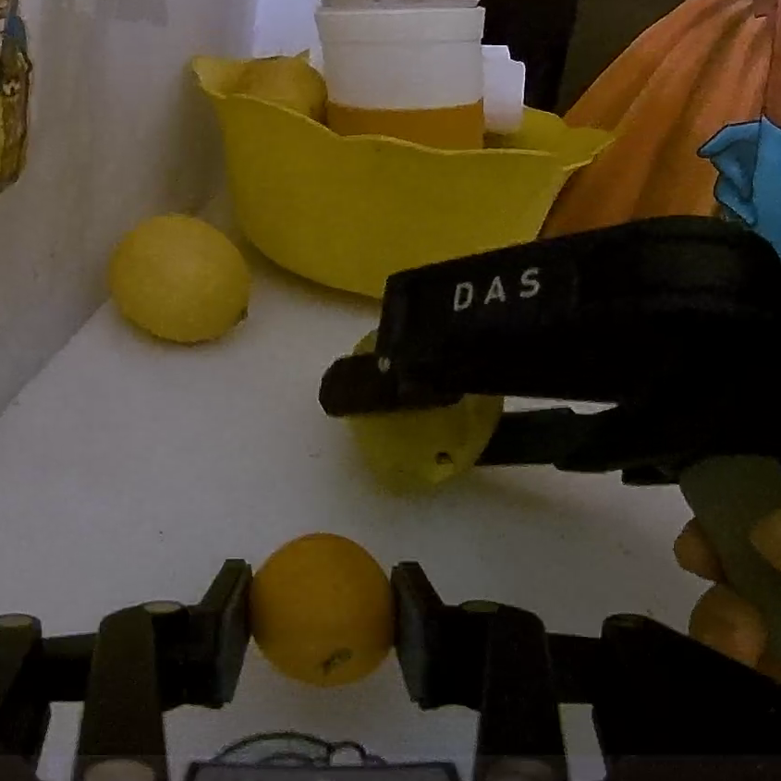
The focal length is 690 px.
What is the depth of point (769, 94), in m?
0.525
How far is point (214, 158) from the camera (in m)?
0.388
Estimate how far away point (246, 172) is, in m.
0.314
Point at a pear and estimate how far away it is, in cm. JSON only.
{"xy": [426, 452], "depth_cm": 20.6}
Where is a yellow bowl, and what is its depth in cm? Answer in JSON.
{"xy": [380, 216], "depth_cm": 29.1}
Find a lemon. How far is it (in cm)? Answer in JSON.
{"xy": [181, 278], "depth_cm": 27.1}
